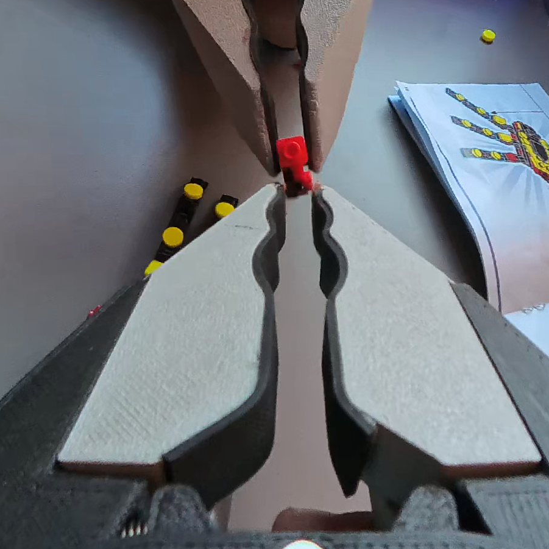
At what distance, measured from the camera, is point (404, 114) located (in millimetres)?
252

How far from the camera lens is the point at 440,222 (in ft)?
0.76

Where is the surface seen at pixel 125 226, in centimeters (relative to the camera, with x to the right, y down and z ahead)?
(-6.2, -2.1, 21.0)

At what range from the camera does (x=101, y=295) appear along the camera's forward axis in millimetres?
197

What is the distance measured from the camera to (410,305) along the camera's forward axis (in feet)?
0.29

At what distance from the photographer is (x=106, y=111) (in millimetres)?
232

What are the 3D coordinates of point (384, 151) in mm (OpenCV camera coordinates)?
(58, -64, 245)

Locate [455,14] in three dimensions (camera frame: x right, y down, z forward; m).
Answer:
(0.118, -0.169, 0.298)

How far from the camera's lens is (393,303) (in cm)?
9.0

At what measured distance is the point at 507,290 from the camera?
0.703ft

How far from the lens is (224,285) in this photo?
0.315 ft

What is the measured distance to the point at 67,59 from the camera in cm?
24.1
